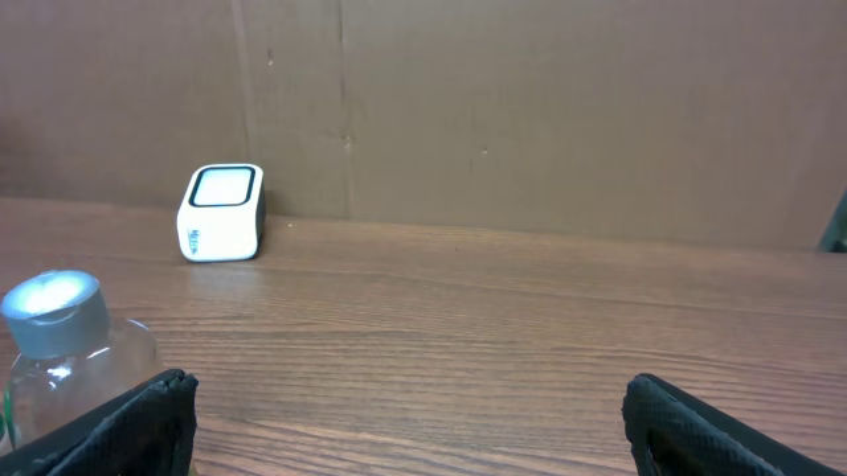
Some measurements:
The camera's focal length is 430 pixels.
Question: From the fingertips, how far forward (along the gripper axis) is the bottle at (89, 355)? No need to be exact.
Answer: Around 7 cm.

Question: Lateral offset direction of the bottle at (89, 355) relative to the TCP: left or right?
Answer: Left.

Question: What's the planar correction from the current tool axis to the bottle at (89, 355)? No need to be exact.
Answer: Left by 14 cm; down by 5 cm.

